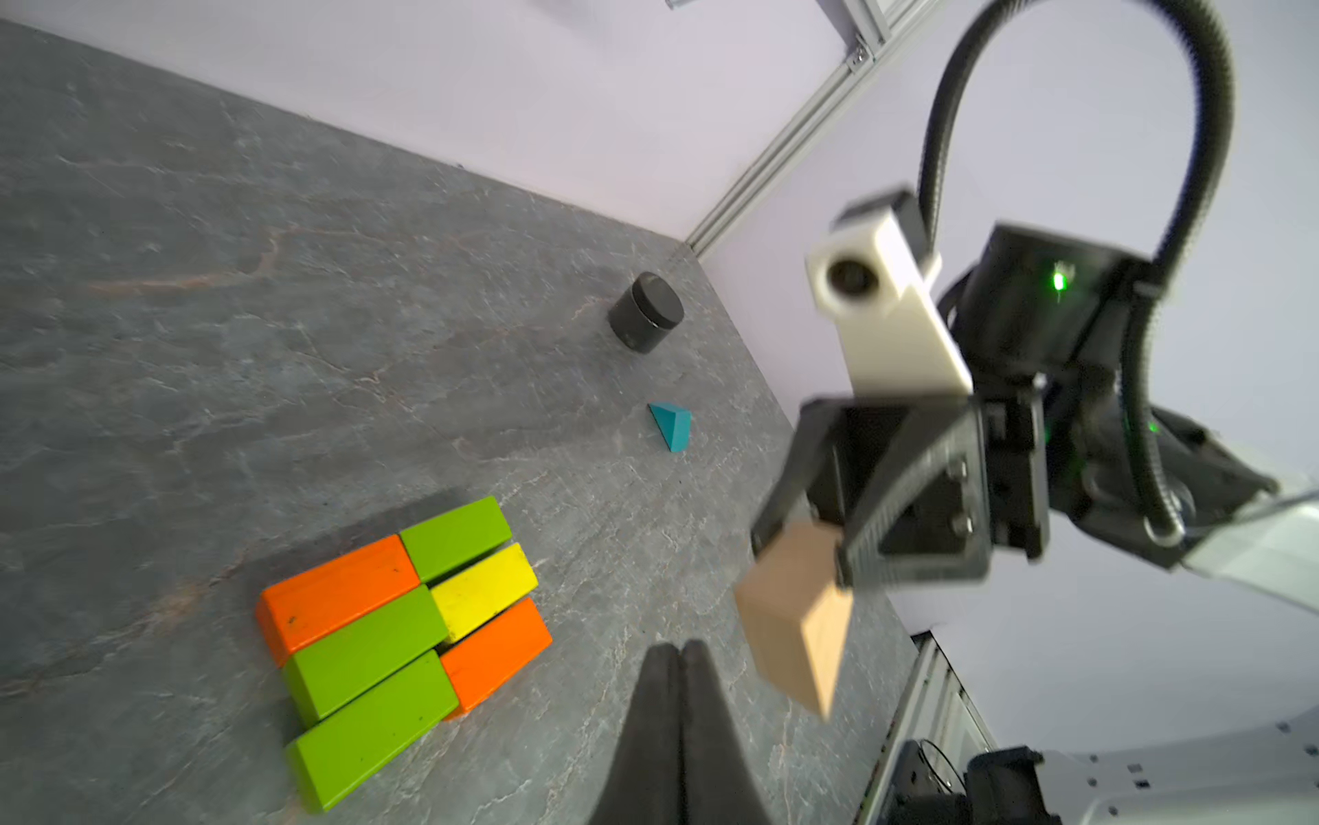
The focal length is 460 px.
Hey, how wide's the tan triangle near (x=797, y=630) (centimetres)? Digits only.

3.4

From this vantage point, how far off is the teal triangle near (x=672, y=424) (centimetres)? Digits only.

49.6

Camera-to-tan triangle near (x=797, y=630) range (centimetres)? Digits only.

13.3

